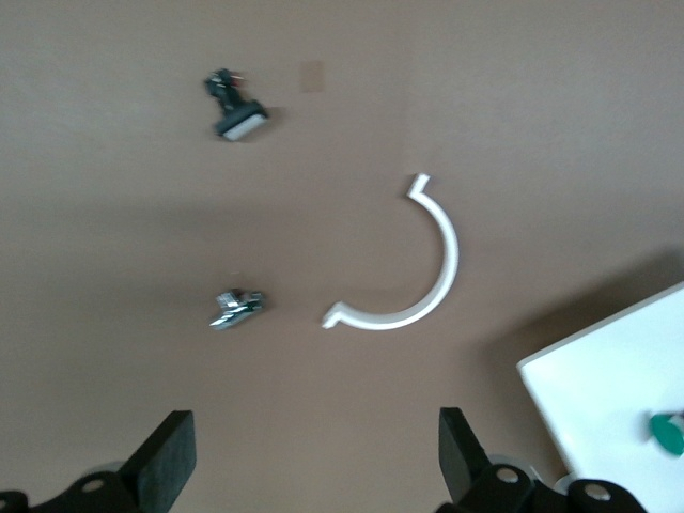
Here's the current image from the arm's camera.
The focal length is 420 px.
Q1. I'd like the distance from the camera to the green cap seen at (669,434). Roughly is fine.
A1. approximately 46 centimeters

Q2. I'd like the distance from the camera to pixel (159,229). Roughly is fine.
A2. approximately 45 centimeters

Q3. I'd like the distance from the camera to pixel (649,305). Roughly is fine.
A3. approximately 39 centimeters

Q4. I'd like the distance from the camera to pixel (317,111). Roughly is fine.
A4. approximately 42 centimeters

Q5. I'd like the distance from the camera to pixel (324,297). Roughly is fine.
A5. approximately 47 centimeters

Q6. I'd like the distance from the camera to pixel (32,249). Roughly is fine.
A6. approximately 46 centimeters

